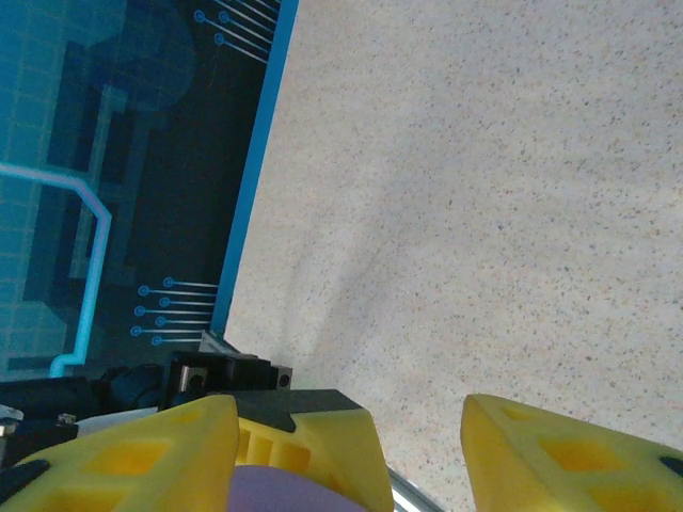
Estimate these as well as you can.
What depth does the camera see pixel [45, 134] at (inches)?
Approx. 22.9 in.
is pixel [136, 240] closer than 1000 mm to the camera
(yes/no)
Yes.
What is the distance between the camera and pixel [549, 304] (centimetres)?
Approx. 35.9 cm.
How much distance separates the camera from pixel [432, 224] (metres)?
Approx. 0.456 m.
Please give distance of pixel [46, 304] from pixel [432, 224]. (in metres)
Approx. 0.584 m.
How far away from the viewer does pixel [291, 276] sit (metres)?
Approx. 0.627 m.
